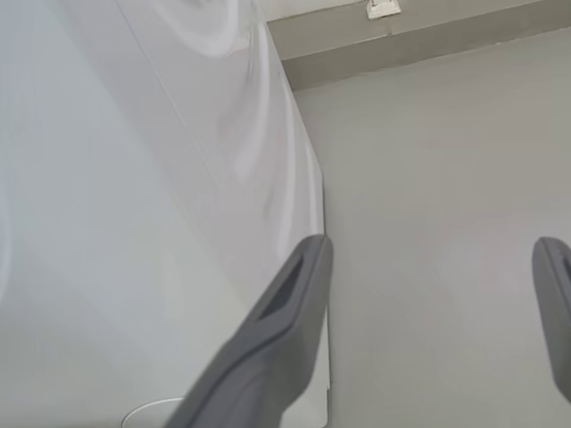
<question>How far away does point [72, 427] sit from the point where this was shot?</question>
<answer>The depth is 48.1 centimeters.</answer>
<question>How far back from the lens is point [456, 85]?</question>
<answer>Approximately 95.5 centimeters.</answer>
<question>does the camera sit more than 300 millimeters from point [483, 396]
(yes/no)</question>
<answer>yes</answer>
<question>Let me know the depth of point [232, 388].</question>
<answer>I'd estimate 7.3 centimeters.</answer>
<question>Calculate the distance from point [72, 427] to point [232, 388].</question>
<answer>Approximately 46.8 centimeters.</answer>
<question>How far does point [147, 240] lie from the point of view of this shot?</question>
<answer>34.1 centimeters.</answer>
